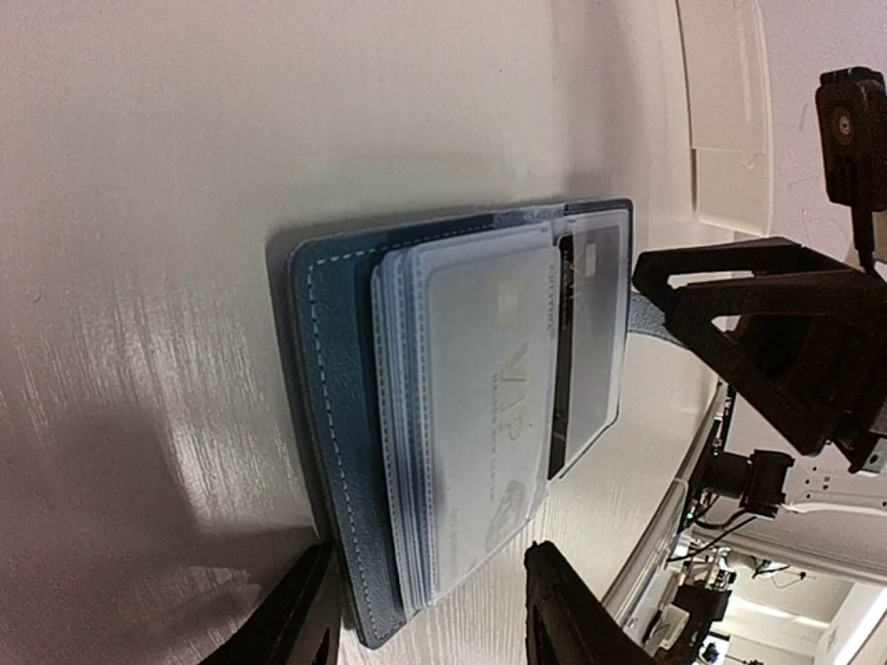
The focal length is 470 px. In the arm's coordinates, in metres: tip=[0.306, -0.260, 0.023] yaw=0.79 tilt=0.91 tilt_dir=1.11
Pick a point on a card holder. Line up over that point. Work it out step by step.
Card holder: pixel (355, 409)
Where the gripper would land: (399, 553)
Error right in the image ≈ -0.008 m
Error up in the image ≈ 0.038 m
Image right, in the arm's axes = (cos(yaw), sin(yaw)) = (cos(0.79), sin(0.79)) = (0.704, 0.710)
Image up, in the arm's axes = (-sin(yaw), cos(yaw)) = (-0.710, 0.704)
Move = error right · image right + error up · image up = -0.008 · (0.704, 0.710) + 0.038 · (-0.710, 0.704) = (-0.033, 0.021) m
New position = tip + move = (0.306, -0.260) + (-0.033, 0.021) = (0.273, -0.239) m
Length of the move = √((-0.033)² + 0.021²) = 0.039 m
Lined up before moving (within 0.02 m)? 0.039 ≥ 0.02, so no
